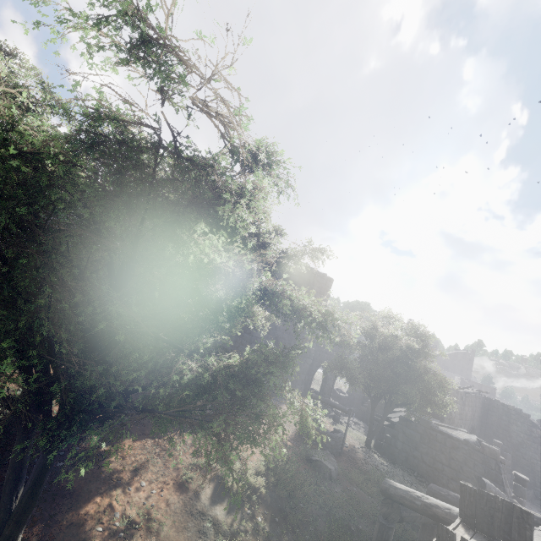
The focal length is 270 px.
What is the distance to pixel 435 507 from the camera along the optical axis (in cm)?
622

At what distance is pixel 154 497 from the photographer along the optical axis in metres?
6.17

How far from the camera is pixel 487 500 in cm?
497

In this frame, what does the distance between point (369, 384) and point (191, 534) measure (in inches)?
442

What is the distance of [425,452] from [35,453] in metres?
16.1

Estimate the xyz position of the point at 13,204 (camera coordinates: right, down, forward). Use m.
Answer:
(-2.39, -0.62, 2.52)

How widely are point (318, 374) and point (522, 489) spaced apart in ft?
102

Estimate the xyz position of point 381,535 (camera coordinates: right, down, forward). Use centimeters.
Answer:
(281, 671, 685)

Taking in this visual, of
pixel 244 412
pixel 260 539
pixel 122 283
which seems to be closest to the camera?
pixel 244 412

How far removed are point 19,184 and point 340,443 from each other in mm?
14364

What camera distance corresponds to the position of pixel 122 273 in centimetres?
450

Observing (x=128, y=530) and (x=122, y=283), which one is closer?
(x=122, y=283)

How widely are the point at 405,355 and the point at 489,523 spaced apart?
9068 mm

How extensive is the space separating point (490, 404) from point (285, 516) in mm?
30643

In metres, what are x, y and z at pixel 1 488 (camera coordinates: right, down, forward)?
(-5.02, 4.05, 5.04)

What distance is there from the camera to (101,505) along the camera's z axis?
543cm

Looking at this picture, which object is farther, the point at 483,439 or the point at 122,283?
the point at 483,439

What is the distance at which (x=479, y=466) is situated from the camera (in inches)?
476

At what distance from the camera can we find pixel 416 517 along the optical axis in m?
7.21

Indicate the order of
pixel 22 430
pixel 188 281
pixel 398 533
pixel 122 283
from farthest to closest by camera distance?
pixel 398 533 > pixel 22 430 > pixel 122 283 > pixel 188 281

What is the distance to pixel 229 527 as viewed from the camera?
6.12 m

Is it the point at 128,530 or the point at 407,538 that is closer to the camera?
the point at 128,530

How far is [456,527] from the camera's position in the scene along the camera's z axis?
460 centimetres
